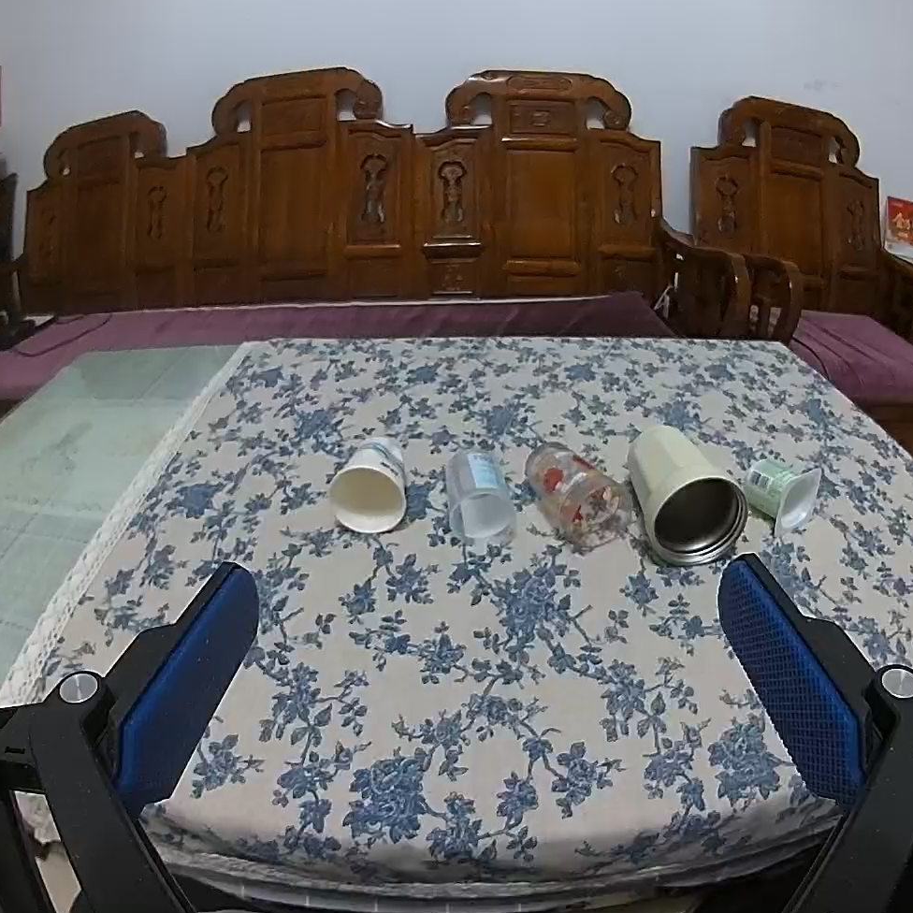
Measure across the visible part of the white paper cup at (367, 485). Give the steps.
Actual span ~ 7.1 cm
Opposite edges: (328, 487), (406, 485)
Span in the image = sqrt((406 - 328)**2 + (487 - 485)**2) = 78 px
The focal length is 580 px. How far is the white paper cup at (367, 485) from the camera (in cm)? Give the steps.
Distance = focal length * actual span / span in the image = 580 * 7.1 / 78 = 52.8 cm
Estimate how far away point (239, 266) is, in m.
1.53
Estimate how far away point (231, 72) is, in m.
1.39
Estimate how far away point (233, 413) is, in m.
0.71
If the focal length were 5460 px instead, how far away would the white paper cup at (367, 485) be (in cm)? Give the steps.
Distance = focal length * actual span / span in the image = 5460 * 7.1 / 78 = 497.0 cm
